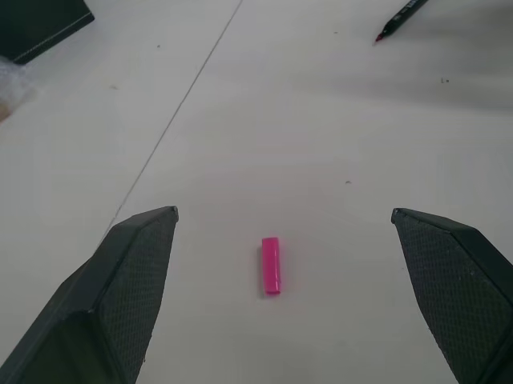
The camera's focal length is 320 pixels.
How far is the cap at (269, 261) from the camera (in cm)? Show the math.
Physical size ≈ 3.3 cm
Opposite edges: (269, 238), (271, 295)
Apparent size = sqrt((271 - 269)^2 + (295 - 238)^2) = 57 px
Distance from the camera = focal length * physical size / apparent size = 320 * 3.3 / 57 = 18.5 cm
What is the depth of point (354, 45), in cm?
27.9
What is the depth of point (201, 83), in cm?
29.8
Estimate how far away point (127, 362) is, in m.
0.07
